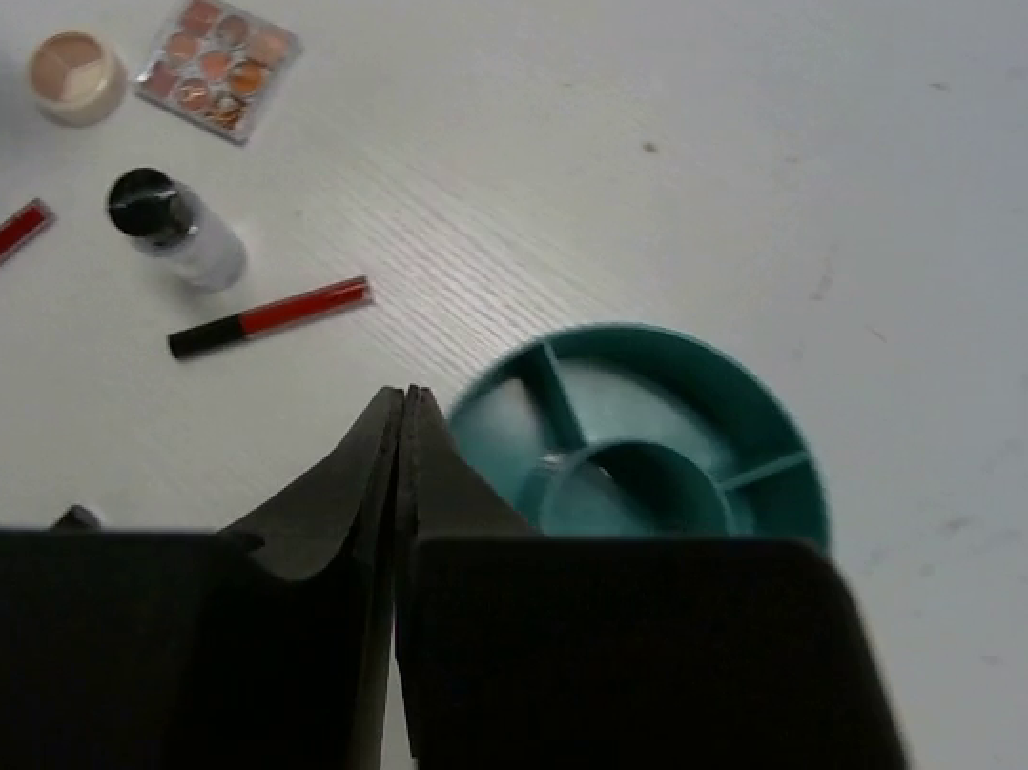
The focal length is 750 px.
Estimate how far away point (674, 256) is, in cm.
38.0
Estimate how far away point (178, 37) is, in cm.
40.8
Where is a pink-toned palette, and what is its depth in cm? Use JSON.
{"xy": [218, 60], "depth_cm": 40.4}
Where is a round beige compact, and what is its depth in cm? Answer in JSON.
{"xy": [79, 79], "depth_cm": 39.5}
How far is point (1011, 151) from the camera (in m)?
0.384
